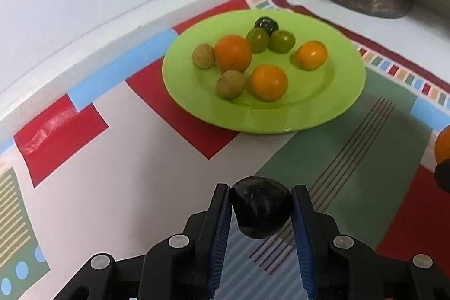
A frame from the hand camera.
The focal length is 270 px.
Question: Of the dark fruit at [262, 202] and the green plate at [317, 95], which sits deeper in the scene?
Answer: the green plate

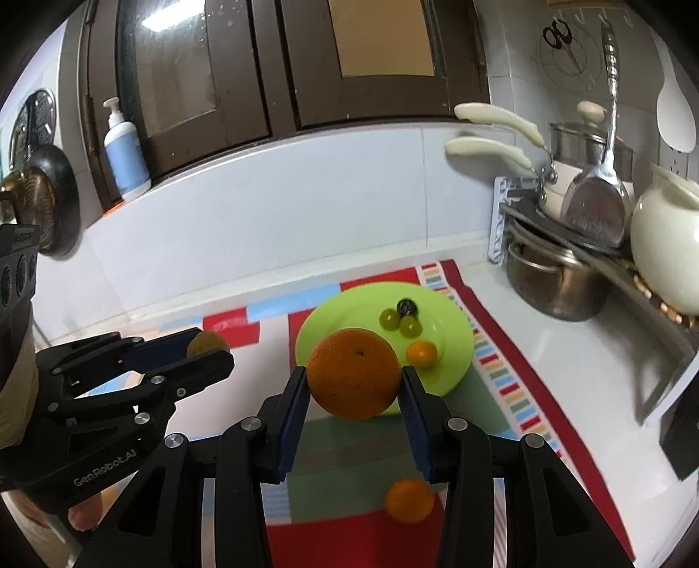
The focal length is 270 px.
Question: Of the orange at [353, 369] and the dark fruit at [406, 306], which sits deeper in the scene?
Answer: the dark fruit

